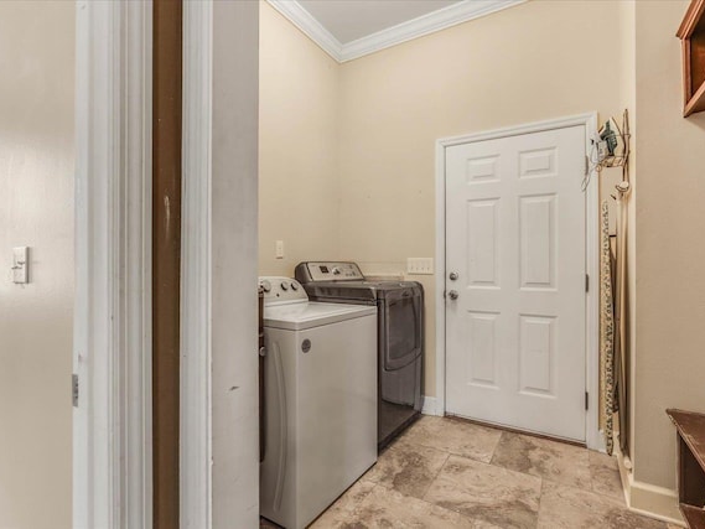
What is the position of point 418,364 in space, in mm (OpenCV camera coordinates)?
(454, 690, 2524)

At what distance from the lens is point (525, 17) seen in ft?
7.57

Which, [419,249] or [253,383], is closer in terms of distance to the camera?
[253,383]

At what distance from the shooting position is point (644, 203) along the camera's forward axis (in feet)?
4.92

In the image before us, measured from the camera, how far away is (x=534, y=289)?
2276mm

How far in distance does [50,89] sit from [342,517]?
1.74 metres

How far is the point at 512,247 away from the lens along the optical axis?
234 cm

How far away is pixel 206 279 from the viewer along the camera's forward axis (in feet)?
2.27

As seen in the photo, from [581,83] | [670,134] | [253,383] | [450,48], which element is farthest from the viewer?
[450,48]

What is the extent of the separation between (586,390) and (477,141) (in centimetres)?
168

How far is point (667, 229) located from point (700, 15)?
0.76 metres

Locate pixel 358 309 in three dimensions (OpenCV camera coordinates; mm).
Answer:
(34, 231, 1907)

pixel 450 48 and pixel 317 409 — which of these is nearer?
pixel 317 409

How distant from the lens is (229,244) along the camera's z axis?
2.38ft

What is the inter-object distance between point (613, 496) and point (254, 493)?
1727 millimetres

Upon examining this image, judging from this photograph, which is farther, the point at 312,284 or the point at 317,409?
the point at 312,284

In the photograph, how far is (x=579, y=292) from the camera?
7.03ft

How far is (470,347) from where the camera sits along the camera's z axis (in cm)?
248

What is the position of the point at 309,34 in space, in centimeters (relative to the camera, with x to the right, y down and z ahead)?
(-31, -165, 266)

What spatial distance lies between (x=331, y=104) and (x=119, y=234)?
264 centimetres

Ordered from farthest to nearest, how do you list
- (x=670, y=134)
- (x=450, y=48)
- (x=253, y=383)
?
(x=450, y=48), (x=670, y=134), (x=253, y=383)

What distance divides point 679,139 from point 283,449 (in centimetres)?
201

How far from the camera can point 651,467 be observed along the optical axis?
4.89 feet
